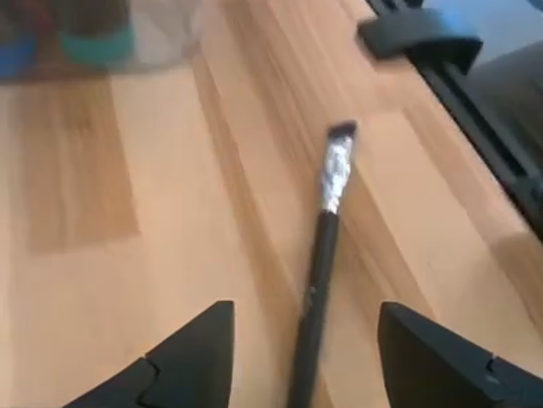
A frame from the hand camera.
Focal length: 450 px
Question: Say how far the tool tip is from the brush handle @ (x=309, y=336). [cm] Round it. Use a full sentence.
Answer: Right now, the brush handle @ (x=309, y=336) is 3 cm from the gripper tips.

